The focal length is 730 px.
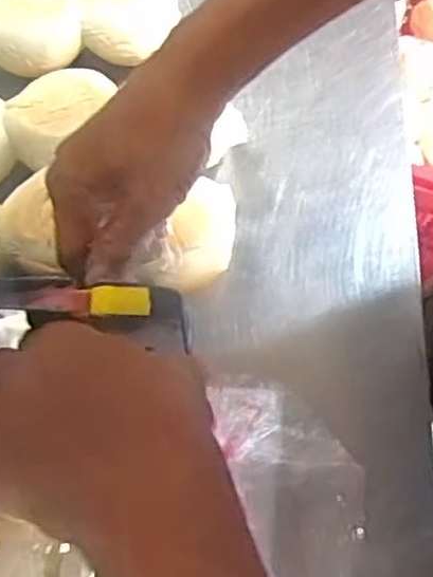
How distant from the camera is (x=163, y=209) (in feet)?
1.148

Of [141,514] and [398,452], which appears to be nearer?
[141,514]

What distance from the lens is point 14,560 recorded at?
346mm

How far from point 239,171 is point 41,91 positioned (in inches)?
5.99

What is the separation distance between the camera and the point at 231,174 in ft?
1.724

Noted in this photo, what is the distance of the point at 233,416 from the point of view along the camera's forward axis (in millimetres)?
441

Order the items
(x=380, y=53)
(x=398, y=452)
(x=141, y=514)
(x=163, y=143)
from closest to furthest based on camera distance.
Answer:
1. (x=141, y=514)
2. (x=163, y=143)
3. (x=398, y=452)
4. (x=380, y=53)

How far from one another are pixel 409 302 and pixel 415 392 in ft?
0.192

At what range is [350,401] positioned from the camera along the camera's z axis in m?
0.488

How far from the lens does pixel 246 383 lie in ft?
1.518

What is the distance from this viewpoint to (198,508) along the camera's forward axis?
24.8 centimetres

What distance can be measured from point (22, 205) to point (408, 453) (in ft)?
0.950

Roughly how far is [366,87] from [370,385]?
224mm

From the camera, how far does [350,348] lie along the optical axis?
1.630ft

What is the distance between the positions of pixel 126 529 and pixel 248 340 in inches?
10.09

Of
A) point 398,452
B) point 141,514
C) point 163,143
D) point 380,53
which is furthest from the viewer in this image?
point 380,53

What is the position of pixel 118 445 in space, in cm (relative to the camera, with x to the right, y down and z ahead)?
(-3.4, 5.4, 26.0)

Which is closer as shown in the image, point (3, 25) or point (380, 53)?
point (3, 25)

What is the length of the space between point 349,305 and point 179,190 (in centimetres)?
19.5

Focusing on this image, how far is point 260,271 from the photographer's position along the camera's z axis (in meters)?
0.506

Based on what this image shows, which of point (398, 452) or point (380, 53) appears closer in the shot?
point (398, 452)

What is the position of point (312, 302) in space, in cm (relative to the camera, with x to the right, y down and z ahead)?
(6.5, 0.8, 50.1)

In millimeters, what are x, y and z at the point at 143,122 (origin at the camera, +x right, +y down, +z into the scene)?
(-34, -78, 331)
